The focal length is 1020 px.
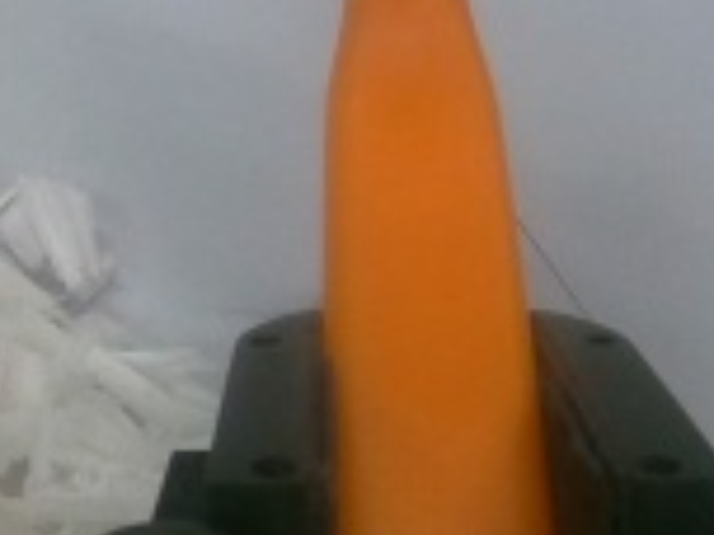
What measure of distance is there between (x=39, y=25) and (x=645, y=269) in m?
0.137

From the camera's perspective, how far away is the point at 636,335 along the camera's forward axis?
186 millimetres

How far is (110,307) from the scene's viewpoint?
7.23 inches

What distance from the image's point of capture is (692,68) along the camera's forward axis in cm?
22.5

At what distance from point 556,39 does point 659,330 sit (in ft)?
0.246

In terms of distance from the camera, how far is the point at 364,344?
0.105m

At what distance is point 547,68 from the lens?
22.3 cm

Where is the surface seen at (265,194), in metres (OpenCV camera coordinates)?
(-0.018, -0.014, 0.200)

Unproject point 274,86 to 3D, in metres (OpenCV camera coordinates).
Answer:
(-0.017, -0.037, 0.216)

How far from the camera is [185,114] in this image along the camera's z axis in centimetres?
21.1

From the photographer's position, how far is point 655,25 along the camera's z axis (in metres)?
0.232

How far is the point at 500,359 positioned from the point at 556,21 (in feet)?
0.483

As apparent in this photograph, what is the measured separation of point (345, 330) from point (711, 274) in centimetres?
10.9

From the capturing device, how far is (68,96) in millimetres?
212

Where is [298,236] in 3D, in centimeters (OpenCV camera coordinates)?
(-1.1, -0.6, 19.5)

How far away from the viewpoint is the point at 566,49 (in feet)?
0.743

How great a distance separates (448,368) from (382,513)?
1.7cm

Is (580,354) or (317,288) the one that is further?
(317,288)
